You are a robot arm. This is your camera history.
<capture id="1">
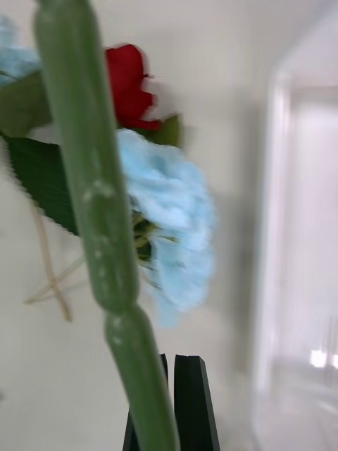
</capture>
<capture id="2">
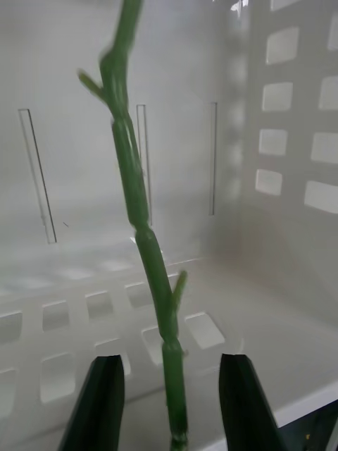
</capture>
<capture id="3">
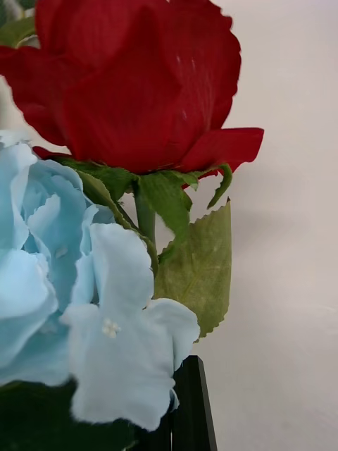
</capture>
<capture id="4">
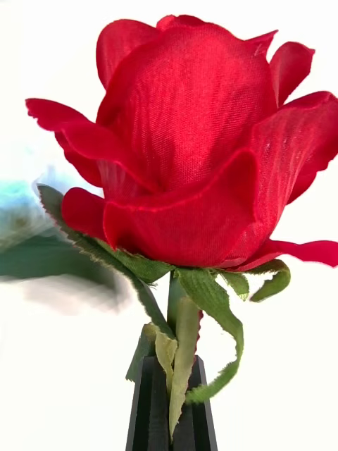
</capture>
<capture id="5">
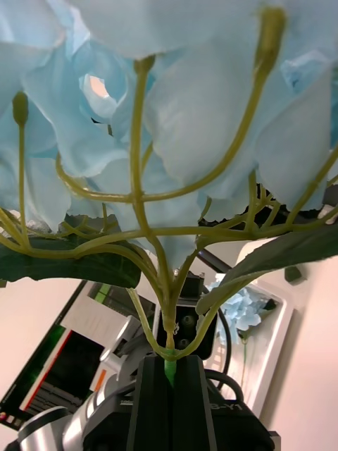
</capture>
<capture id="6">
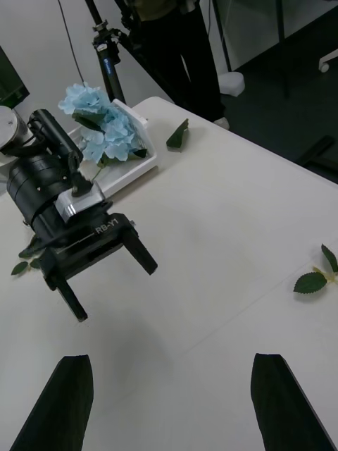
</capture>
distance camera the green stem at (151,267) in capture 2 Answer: about 7.3 in
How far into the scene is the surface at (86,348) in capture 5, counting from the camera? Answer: about 68.0 in
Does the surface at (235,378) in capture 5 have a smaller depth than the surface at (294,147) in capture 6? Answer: yes
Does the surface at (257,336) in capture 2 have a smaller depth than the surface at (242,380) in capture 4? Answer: yes
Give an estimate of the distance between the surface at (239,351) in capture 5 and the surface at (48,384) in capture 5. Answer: about 48.6 in
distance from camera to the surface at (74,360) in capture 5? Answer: about 64.7 in
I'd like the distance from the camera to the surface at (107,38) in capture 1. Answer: about 11.4 in
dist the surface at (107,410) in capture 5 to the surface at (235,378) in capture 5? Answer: about 25.9 in
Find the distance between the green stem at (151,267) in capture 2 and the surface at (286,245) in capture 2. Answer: about 3.4 in
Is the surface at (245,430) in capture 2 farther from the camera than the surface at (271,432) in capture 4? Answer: no
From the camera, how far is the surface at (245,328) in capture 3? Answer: about 6.8 in
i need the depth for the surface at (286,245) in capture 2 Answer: about 6.8 in
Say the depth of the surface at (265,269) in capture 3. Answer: about 6.9 in
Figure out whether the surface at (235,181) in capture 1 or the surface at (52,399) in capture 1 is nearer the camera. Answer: the surface at (235,181) in capture 1
